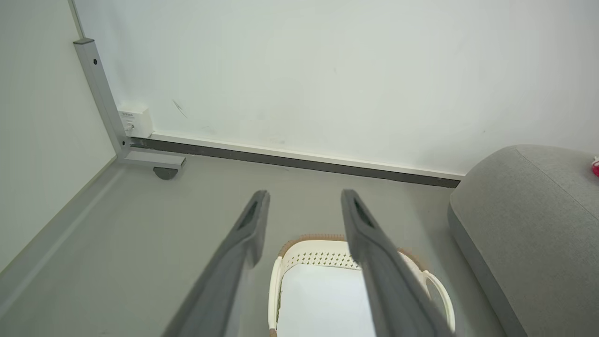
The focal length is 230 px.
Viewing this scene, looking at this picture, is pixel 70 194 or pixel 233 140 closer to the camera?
pixel 70 194

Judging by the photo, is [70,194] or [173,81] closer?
[70,194]

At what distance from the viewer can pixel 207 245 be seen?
581 millimetres

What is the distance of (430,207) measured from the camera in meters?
0.81

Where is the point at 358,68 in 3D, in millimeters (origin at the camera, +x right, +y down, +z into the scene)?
(168, -317, 653)

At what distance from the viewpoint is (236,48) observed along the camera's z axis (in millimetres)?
626

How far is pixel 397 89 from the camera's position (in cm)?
68.8

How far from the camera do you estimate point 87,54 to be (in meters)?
0.49

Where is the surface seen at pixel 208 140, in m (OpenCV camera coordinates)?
(-0.327, -0.135, 0.810)

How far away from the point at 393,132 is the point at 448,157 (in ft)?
0.84

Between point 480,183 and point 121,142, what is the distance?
3.265 ft

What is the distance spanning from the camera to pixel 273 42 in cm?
61.5

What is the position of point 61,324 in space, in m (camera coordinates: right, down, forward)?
(-0.459, 0.280, 0.404)

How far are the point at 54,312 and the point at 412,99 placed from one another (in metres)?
1.02

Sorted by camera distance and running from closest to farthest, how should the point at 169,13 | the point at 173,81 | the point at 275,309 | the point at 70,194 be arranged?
the point at 275,309
the point at 70,194
the point at 169,13
the point at 173,81

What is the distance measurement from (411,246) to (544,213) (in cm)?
31.6

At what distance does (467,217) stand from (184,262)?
0.73m

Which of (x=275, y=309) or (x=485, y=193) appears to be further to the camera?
(x=485, y=193)

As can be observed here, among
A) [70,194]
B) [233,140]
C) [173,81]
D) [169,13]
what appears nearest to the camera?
[70,194]

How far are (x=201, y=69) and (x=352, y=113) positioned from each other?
47.8 cm

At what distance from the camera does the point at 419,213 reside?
30.98 inches

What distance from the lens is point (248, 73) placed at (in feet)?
2.19

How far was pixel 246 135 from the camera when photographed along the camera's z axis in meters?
0.80
